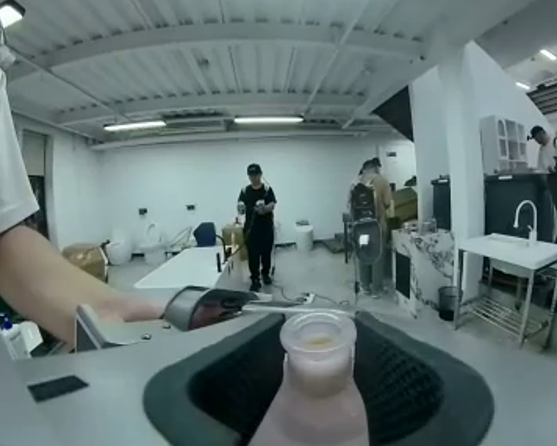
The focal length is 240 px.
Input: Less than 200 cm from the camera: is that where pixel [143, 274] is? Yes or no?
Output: no
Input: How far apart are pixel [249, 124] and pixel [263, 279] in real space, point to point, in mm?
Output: 3312
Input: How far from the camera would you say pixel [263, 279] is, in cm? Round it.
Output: 340
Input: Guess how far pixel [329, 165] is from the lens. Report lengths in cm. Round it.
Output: 531
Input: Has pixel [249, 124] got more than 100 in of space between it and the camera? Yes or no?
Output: yes
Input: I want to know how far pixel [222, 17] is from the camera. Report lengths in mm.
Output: 1734
